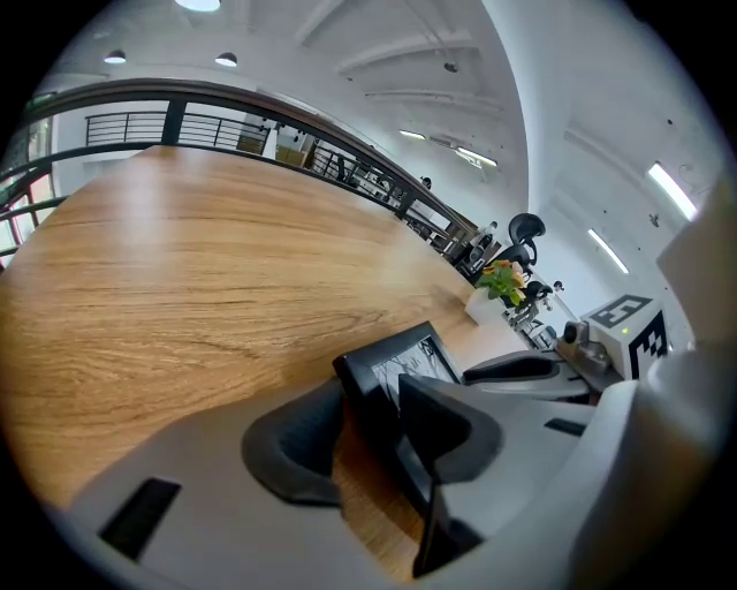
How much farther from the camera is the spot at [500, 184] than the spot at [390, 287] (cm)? 324.8 cm
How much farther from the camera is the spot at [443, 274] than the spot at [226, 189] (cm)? 25.8 cm
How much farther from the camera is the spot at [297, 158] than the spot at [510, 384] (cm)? 415.7 cm
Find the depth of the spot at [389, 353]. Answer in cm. 11.6 cm
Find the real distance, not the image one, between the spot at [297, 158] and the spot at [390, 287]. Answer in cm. 610.9 cm
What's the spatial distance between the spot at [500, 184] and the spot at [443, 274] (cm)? 525.5 cm
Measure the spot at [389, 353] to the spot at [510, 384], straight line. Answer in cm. 10.4 cm
